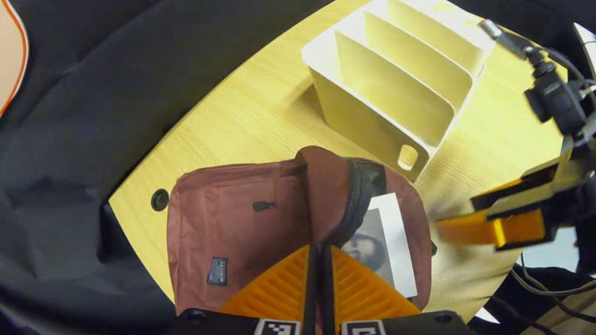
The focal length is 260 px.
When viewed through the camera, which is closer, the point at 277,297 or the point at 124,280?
the point at 277,297

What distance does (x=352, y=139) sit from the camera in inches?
18.40

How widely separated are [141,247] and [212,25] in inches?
21.73

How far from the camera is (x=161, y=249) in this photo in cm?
45.2

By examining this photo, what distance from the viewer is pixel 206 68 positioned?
50.4 cm

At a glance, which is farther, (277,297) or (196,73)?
(196,73)

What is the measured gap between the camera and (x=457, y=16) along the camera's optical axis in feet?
1.163

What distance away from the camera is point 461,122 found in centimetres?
43.3

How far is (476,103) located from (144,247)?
80.9 centimetres

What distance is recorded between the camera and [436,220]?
0.383m

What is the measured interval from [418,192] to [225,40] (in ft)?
1.740

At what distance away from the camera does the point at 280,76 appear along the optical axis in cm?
56.9

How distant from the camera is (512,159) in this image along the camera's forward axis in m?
0.382

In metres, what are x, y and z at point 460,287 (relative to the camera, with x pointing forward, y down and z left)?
(0.325, 0.241, -0.271)

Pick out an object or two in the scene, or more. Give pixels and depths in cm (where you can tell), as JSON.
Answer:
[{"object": "cream bookshelf", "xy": [398, 74], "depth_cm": 34.0}, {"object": "maroon schoolbag", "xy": [239, 229]}, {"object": "wooden table", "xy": [251, 114], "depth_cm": 54.2}]

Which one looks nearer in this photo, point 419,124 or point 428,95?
point 428,95

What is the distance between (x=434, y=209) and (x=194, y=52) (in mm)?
573

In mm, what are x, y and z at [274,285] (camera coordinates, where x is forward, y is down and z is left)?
(104, 61, 11)
